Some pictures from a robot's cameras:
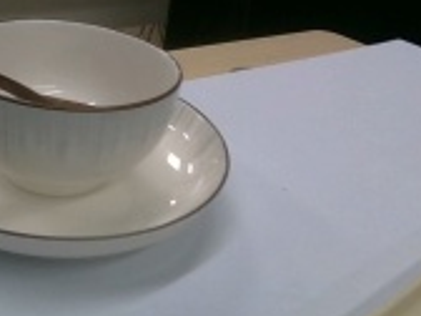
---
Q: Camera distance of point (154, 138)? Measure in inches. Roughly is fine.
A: The depth is 10 inches.
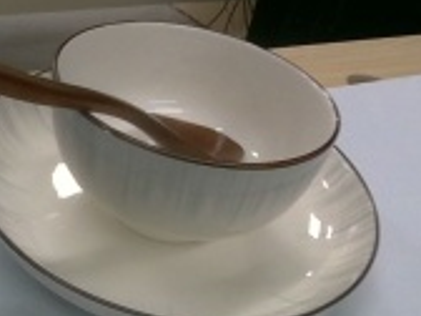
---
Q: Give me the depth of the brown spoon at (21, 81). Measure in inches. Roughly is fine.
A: It's about 6 inches away.
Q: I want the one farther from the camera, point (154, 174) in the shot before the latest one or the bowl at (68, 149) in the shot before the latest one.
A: Point (154, 174) in the shot before the latest one, by depth.
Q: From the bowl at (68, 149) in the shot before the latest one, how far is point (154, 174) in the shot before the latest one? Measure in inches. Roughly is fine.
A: I'd say 3 inches.
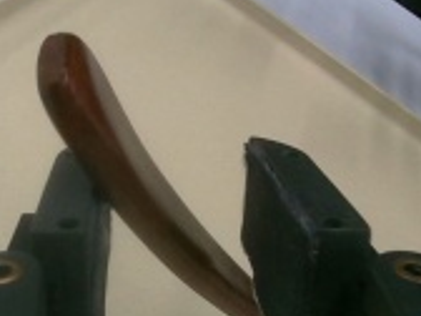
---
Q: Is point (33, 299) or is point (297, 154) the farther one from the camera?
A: Probably point (297, 154).
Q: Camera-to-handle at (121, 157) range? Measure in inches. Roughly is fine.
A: 3 inches from the camera.
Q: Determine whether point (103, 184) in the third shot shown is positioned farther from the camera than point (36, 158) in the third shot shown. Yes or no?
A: No.
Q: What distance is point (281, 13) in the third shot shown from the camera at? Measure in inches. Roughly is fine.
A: Maybe 16 inches.
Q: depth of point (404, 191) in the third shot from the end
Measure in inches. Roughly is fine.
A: I'd say 15 inches.
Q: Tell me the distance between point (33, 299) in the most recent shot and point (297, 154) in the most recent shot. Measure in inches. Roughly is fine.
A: Around 2 inches.
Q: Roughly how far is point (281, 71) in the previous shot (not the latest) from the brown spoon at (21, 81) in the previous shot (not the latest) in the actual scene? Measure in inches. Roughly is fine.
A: ~6 inches
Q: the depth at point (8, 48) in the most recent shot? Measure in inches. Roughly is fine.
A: Somewhere near 9 inches.
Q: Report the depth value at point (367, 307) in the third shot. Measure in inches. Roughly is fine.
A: Looks like 3 inches.
